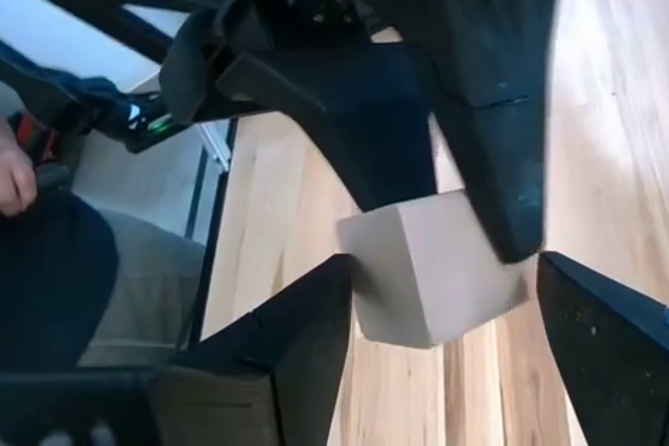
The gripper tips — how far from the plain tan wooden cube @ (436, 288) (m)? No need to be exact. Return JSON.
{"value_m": 0.01}
